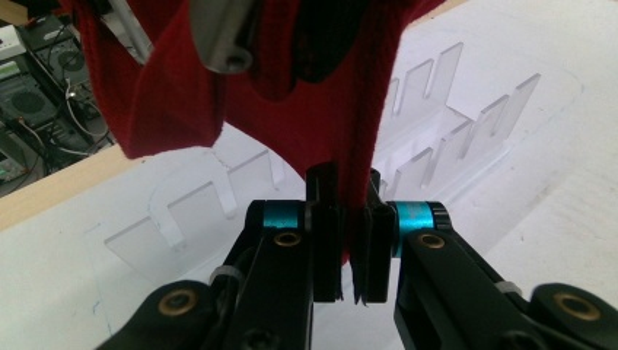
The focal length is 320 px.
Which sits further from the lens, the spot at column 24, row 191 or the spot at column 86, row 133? The spot at column 86, row 133 is further.
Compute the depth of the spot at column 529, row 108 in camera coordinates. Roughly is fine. Close to 30 cm.
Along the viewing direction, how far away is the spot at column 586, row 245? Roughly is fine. Estimated at 21 cm.
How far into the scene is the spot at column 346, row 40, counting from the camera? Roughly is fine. About 7 cm.
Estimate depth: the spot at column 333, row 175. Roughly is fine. I'd say 10 cm.
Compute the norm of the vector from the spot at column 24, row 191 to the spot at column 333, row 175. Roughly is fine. They're about 37 cm apart.
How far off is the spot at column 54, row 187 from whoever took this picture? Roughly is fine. Maybe 31 cm.
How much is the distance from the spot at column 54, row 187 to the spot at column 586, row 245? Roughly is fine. Approximately 45 cm.
